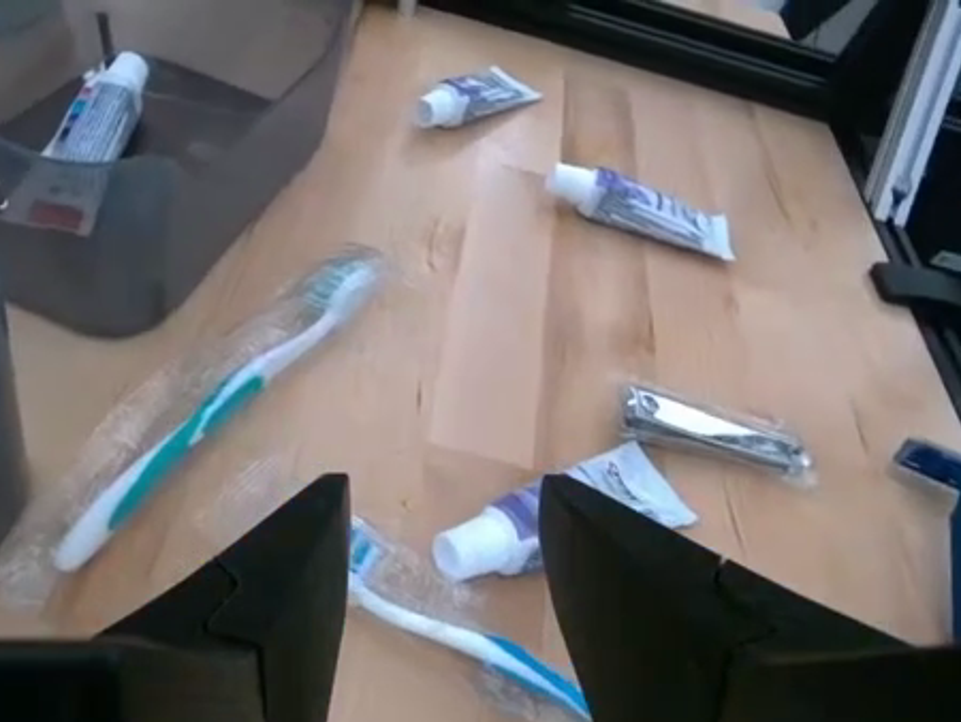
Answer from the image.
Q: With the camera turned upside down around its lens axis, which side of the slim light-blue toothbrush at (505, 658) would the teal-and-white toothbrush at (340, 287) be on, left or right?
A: right
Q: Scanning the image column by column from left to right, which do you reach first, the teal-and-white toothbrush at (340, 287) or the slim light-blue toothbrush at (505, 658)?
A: the teal-and-white toothbrush
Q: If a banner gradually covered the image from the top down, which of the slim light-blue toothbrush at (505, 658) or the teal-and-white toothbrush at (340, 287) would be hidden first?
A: the teal-and-white toothbrush
